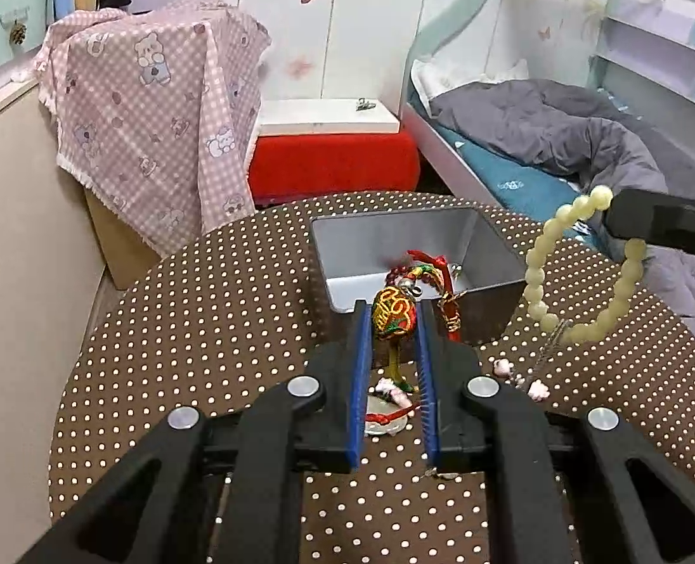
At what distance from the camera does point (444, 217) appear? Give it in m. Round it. 0.31 m
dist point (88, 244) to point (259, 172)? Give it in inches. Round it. 27 in
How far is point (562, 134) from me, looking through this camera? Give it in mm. 1064 mm
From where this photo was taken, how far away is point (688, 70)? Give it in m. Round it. 1.07 m
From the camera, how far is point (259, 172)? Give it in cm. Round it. 141 cm
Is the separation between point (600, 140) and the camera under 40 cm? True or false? false
